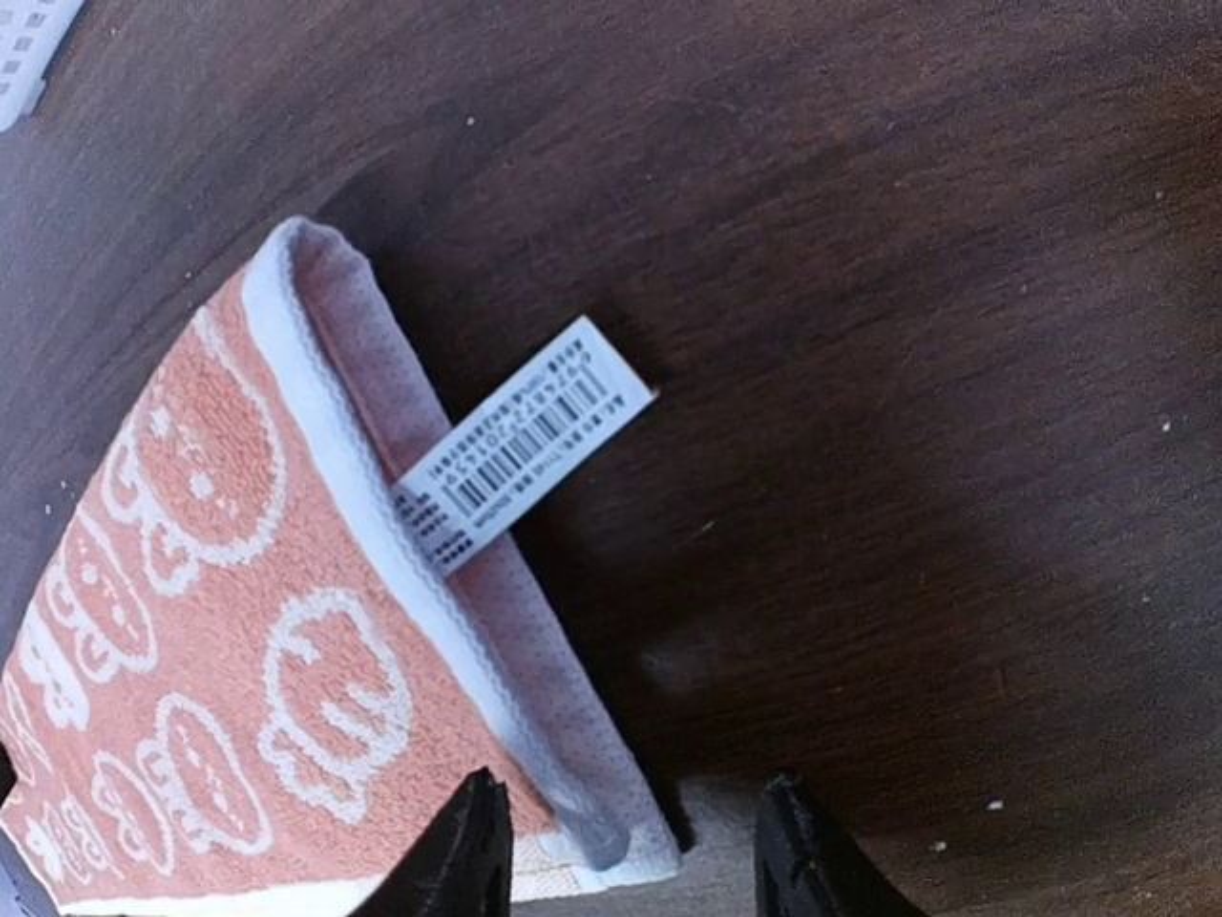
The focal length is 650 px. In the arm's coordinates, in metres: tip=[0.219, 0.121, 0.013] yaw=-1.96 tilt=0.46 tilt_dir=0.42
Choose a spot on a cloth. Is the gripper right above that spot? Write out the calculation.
Cloth: at (249, 688)
Going straight down, the gripper lands at: (635, 794)
Gap right in the picture ≈ -0.087 m
Gap up in the picture ≈ 0.003 m
Picture right, in the arm's axes = (cos(yaw), sin(yaw)) = (cos(-1.96), sin(-1.96)) = (-0.379, -0.925)
Picture up, in the arm's axes = (-sin(yaw), cos(yaw)) = (0.925, -0.379)
Move = gap right × picture right + gap up × picture up = -0.087 × (-0.379, -0.925) + 0.003 × (0.925, -0.379) = (0.036, 0.079) m
Target = tip + move = (0.219, 0.121) + (0.036, 0.079) = (0.255, 0.200) m
Length of the move = √(0.036² + 0.079²) = 0.087 m
Lined up (within 0.02 m)? 0.087 ≥ 0.02, so no
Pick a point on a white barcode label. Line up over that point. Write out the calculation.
White barcode label: at (575, 396)
Going straight down, the gripper lands at: (635, 794)
Gap right in the picture ≈ -0.007 m
Gap up in the picture ≈ 0.063 m
Picture right, in the arm's axes = (cos(yaw), sin(yaw)) = (cos(-1.96), sin(-1.96)) = (-0.379, -0.925)
Picture up, in the arm's axes = (-sin(yaw), cos(yaw)) = (0.925, -0.379)
Move = gap right × picture right + gap up × picture up = -0.007 × (-0.379, -0.925) + 0.063 × (0.925, -0.379) = (0.061, -0.017) m
Target = tip + move = (0.219, 0.121) + (0.061, -0.017) = (0.280, 0.104) m
Length of the move = √(0.061² + (-0.017)²) = 0.063 m
Lined up to begin with (within 0.02 m)? 0.063 ≥ 0.02, so no
